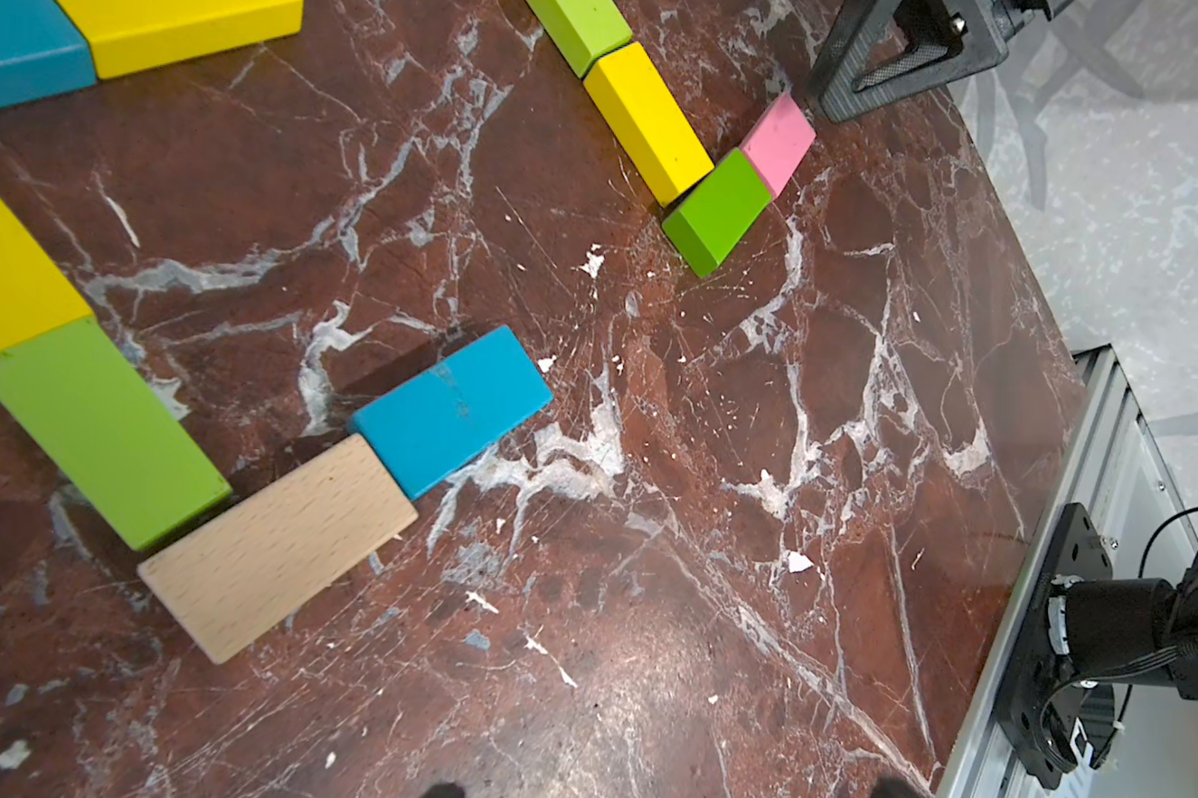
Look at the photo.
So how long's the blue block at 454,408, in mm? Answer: 59 millimetres.
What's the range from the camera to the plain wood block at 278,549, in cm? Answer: 16.1 centimetres.
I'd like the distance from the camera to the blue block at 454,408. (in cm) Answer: 19.5 centimetres.
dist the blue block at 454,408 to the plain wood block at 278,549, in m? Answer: 0.061 metres.
